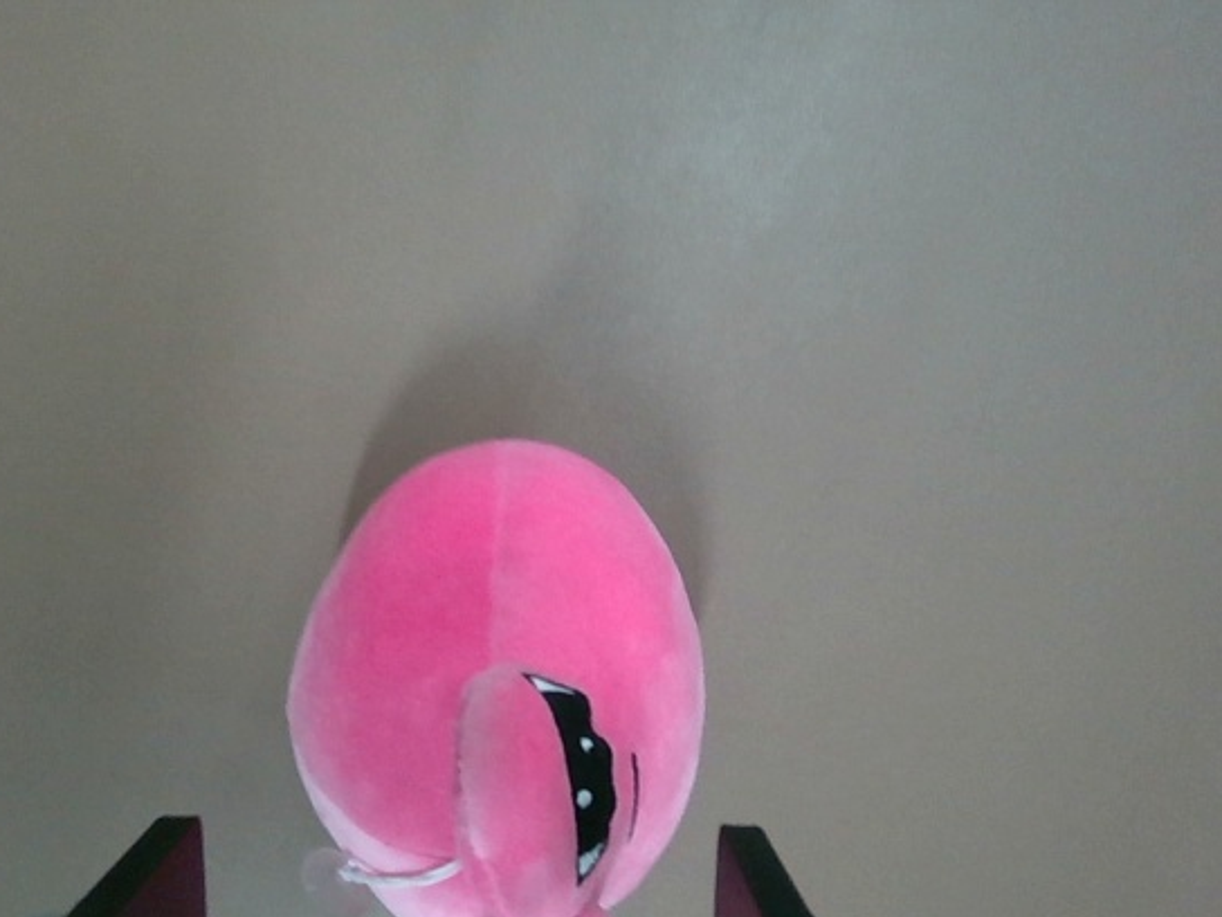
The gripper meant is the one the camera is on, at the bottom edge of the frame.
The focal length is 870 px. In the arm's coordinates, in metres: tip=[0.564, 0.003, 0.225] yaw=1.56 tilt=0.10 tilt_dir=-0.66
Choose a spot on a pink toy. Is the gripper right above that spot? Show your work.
Pink toy: at (497, 679)
Spot straight below the gripper: (480, 798)
Gap right in the picture ≈ 0.003 m
Gap up in the picture ≈ 0.020 m
Picture right, in the arm's axes = (cos(yaw), sin(yaw)) = (cos(1.56), sin(1.56)) = (0.011, 1.000)
Picture up, in the arm's axes = (-sin(yaw), cos(yaw)) = (-1.000, 0.011)
Move = gap right * picture right + gap up * picture up = 0.003 * (0.011, 1.000) + 0.020 * (-1.000, 0.011) = (-0.020, 0.003) m
Target = tip + move = (0.564, 0.003) + (-0.020, 0.003) = (0.544, 0.006) m
Length of the move = sqrt((-0.020)^2 + 0.003^2) = 0.02022 m
Lined up (within 0.02 m)? 0.02022 >= 0.02, so no
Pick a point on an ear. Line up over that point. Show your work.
Ear: at (513, 799)
Spot straight below the gripper: (480, 798)
Gap right in the picture ≈ 0.008 m
Gap up in the picture ≈ 0.000 m
Picture right, in the arm's axes = (cos(yaw), sin(yaw)) = (cos(1.56), sin(1.56)) = (0.011, 1.000)
Picture up, in the arm's axes = (-sin(yaw), cos(yaw)) = (-1.000, 0.011)
Move = gap right * picture right + gap up * picture up = 0.008 * (0.011, 1.000) + 0.000 * (-1.000, 0.011) = (0.000, 0.008) m
Target = tip + move = (0.564, 0.003) + (0.000, 0.008) = (0.564, 0.011) m
Length of the move = sqrt(0.000^2 + 0.008^2) = 0.008 m
Already lined up (within 0.02 m)? 0.008 < 0.02, so yes
